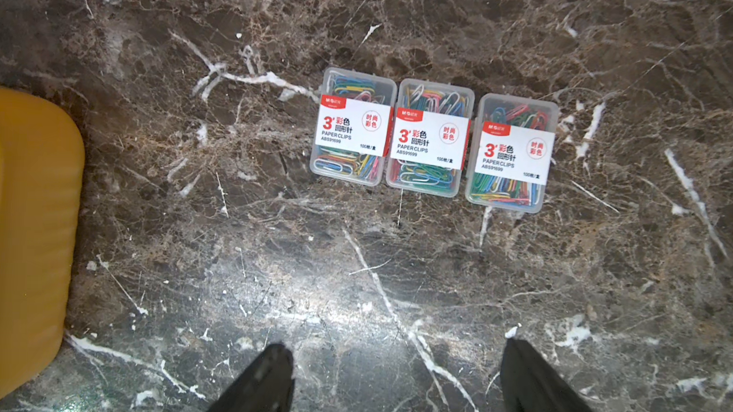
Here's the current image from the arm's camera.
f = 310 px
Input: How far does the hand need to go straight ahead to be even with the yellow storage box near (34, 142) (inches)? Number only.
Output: 5.3
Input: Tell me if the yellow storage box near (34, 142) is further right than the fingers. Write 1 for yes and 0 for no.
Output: 0
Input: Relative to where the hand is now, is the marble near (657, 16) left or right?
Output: right
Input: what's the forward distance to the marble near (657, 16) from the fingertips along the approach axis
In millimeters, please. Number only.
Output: 179
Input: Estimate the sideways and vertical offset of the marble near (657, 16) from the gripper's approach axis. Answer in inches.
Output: 7.0 right / 3.4 up
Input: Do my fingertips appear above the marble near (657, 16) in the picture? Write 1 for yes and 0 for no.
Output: 0
